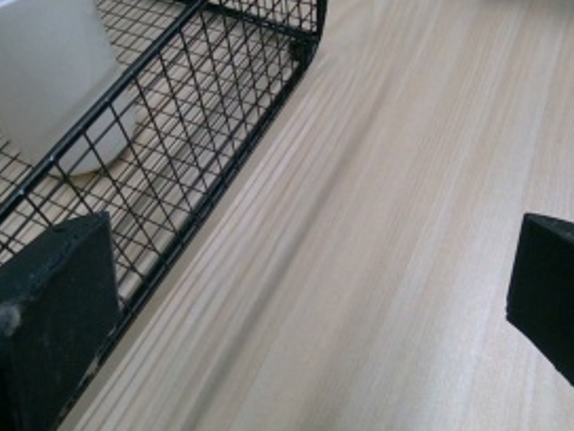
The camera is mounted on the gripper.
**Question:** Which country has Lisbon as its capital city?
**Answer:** Portugal has Lisbon as its capital city.

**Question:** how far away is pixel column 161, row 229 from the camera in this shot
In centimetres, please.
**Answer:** 23.5

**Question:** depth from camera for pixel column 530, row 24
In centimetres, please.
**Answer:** 31.4

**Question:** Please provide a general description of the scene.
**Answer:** The photo shows a tabletop with a wire mesh basket at the upper left, holding a pale, smooth container. Two gripper fingers intrude from the left and right edges, and much of the tabletop between them is bare.

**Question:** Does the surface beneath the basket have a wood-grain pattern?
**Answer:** Yes, the surface has a wood-grain pattern.

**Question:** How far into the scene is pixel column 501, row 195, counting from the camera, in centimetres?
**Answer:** 24.2

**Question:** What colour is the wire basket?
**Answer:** The wire basket is black.

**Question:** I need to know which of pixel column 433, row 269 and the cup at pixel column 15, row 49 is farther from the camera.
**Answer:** pixel column 433, row 269

